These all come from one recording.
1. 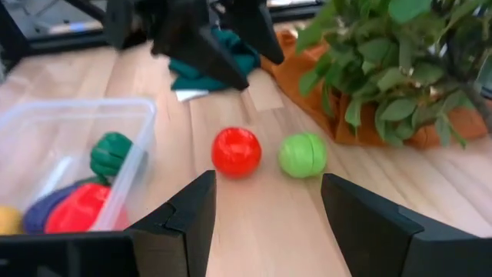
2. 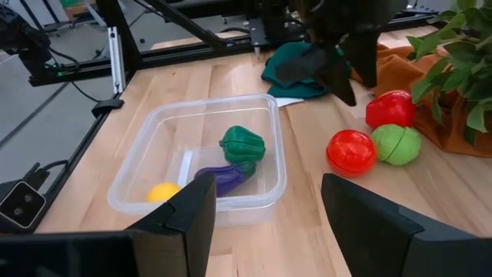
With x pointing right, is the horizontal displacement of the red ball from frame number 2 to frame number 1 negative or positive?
negative
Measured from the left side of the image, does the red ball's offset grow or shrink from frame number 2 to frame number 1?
shrink
